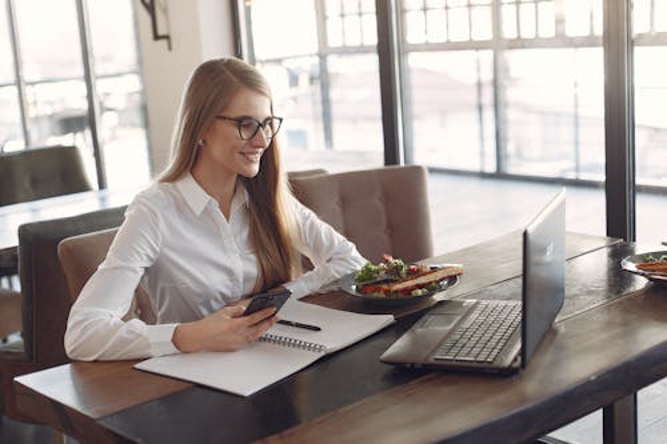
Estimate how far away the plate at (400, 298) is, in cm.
208.4
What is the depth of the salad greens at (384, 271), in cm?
216.4
